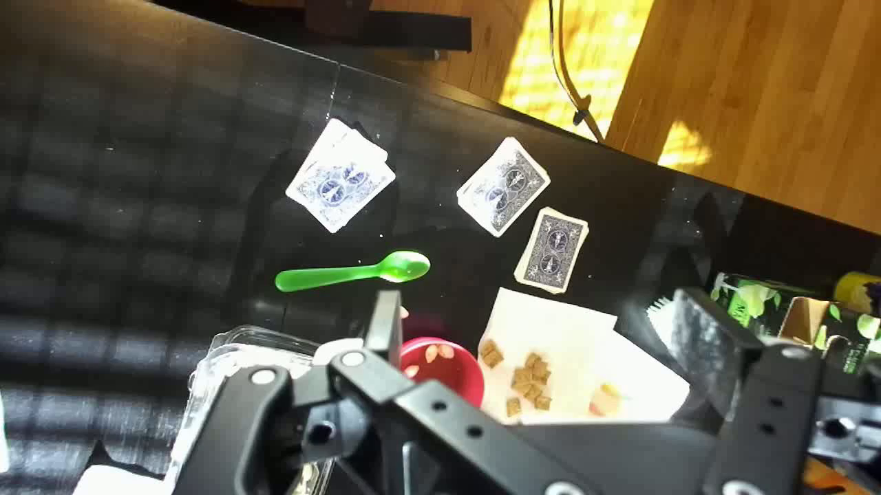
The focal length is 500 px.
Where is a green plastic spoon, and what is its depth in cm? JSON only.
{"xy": [405, 265], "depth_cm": 54.0}
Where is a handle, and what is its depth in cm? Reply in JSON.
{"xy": [294, 280], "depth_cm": 52.0}
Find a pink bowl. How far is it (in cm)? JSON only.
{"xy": [457, 372], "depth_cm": 58.7}
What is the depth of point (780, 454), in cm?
7.8
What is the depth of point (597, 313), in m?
0.618
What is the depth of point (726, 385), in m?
0.130
